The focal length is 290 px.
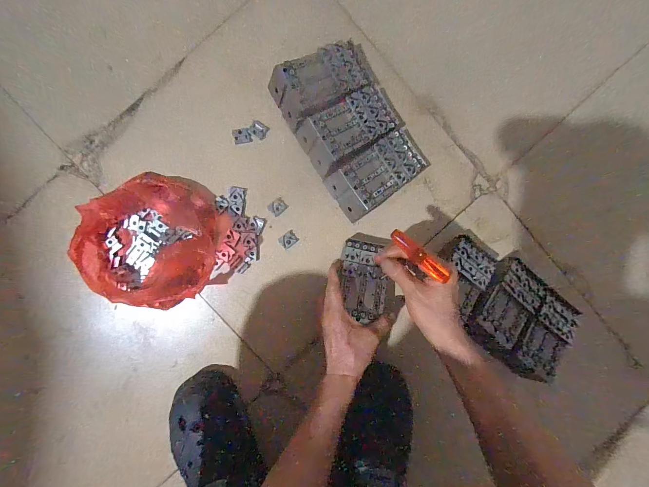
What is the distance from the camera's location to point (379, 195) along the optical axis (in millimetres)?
446

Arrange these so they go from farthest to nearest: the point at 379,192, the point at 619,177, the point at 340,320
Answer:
the point at 619,177 → the point at 379,192 → the point at 340,320

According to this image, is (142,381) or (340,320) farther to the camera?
(142,381)

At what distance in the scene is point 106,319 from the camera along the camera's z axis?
482 mm

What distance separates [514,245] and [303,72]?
1.507ft

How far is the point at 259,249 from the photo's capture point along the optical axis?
19.41 inches

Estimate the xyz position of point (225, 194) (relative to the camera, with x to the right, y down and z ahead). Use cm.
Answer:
(-16.5, -8.2, 48.4)

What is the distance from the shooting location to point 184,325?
1.611 ft

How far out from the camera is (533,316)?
18.71 inches

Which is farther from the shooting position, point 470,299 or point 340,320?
point 470,299

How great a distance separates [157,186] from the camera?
1.475ft

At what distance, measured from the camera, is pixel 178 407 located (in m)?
0.455

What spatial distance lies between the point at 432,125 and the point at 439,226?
174mm

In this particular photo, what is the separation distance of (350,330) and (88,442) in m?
0.476

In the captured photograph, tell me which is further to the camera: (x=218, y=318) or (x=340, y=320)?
(x=218, y=318)

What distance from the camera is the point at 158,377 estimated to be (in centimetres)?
49.6

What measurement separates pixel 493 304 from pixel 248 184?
1.464 feet

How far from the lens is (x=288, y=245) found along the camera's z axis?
494 millimetres

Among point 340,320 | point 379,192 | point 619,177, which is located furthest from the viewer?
point 619,177

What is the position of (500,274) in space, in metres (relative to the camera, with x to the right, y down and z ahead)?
(0.287, 0.051, 0.474)

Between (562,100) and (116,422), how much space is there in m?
0.942

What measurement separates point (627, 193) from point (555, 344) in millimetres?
343

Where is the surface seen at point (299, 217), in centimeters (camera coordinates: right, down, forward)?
(-4.3, -4.4, 49.4)
